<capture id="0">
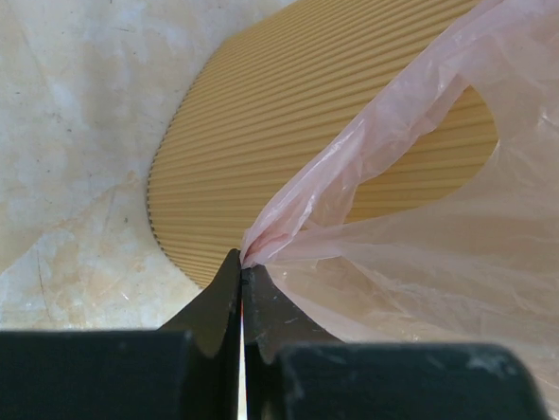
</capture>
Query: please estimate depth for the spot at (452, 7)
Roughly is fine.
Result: I'd say 6 inches.
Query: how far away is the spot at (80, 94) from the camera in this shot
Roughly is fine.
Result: The camera is 8 inches from the spot at (80, 94).
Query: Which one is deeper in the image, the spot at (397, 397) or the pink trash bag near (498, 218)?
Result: The pink trash bag near (498, 218) is the more distant one.
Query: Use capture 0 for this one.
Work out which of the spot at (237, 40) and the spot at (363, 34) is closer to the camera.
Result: The spot at (363, 34), I think.
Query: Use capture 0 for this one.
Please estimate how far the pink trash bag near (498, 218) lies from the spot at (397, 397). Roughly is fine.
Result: The distance is about 5 inches.
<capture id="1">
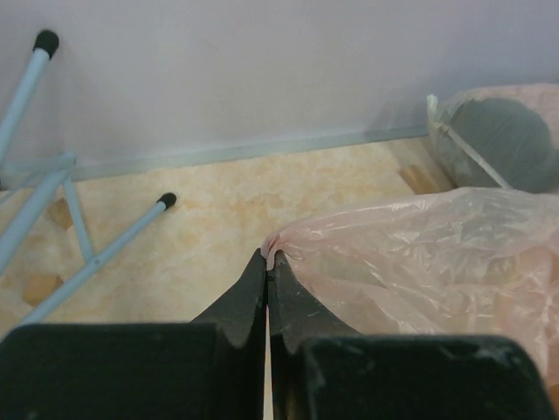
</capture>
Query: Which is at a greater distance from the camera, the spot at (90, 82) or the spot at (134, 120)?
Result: I think the spot at (134, 120).
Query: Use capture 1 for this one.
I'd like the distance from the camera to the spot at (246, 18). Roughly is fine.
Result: Roughly 17 inches.
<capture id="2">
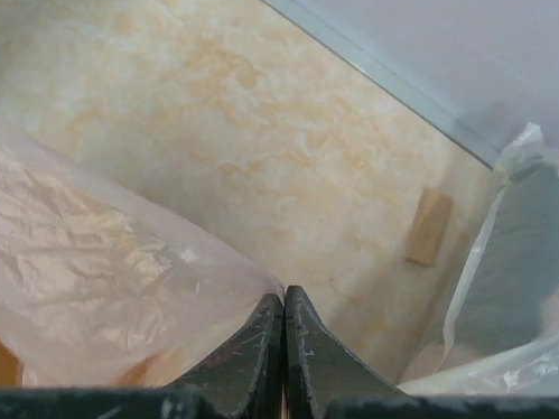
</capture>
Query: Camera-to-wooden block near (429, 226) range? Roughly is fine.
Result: Its depth is about 20 inches.
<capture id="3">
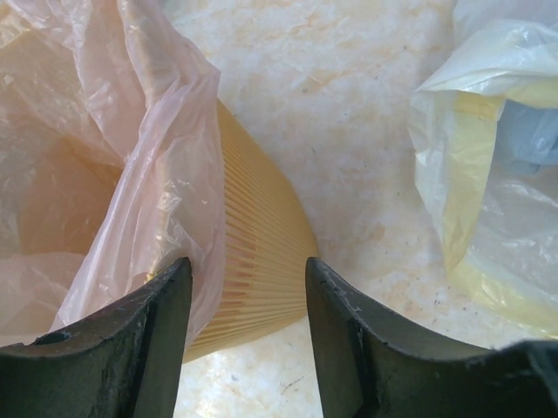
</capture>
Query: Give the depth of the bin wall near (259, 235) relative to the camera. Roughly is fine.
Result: I'd estimate 10 inches.
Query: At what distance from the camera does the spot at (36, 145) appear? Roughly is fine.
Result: Its depth is about 12 inches.
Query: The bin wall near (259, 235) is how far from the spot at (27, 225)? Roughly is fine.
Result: Estimated: 9 inches.
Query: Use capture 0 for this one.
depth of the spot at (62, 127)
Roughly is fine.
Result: Roughly 8 inches.
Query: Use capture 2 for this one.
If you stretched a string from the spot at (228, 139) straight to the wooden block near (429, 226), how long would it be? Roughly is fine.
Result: Somewhere around 9 inches.
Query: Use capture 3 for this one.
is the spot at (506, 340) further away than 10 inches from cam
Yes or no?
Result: Yes
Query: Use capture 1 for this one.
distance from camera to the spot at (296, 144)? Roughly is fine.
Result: Around 24 inches.
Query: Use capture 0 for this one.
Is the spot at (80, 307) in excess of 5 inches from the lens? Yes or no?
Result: Yes
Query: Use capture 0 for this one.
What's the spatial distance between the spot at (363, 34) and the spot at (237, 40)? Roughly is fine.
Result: It's about 5 inches.
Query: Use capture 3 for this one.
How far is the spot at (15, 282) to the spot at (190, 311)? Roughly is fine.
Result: Close to 6 inches.
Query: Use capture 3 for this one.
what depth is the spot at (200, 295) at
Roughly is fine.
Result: Its depth is about 6 inches.
